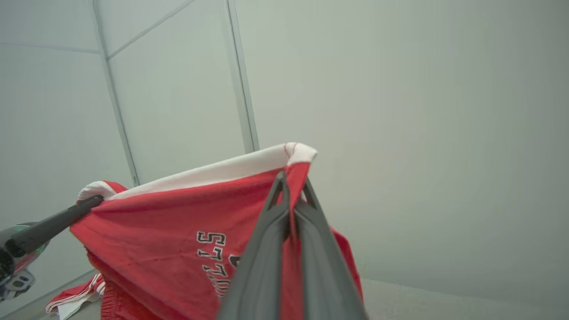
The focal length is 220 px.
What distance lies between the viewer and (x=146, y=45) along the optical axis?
2.257 ft

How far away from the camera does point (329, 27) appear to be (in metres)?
0.42

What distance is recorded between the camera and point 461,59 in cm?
33.8

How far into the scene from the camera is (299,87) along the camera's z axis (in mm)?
480

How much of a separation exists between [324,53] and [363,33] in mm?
79

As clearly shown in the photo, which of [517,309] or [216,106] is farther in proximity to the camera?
[216,106]

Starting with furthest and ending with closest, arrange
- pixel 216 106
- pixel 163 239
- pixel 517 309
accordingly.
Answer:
pixel 216 106
pixel 517 309
pixel 163 239

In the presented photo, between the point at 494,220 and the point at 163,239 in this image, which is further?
the point at 494,220

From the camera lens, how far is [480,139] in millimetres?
349

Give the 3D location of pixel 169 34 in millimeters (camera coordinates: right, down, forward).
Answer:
(-334, -360, 621)

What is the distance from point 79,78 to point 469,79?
114.3 centimetres

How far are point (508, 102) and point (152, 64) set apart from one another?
88.4 cm

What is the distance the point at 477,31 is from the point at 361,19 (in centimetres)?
18.0

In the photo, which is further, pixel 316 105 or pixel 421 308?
pixel 316 105

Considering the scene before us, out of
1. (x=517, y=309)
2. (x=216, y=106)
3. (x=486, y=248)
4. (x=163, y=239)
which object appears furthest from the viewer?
(x=216, y=106)

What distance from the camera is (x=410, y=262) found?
17.69 inches

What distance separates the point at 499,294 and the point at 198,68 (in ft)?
2.80

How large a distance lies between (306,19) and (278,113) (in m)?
0.20

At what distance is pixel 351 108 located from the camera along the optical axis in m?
0.44

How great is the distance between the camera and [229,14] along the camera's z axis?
521mm

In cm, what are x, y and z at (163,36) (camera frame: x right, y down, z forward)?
(-35.8, -36.1, 63.6)

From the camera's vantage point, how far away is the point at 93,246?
0.21 metres

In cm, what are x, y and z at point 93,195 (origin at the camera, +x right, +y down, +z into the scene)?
(-21.8, 4.1, 24.3)
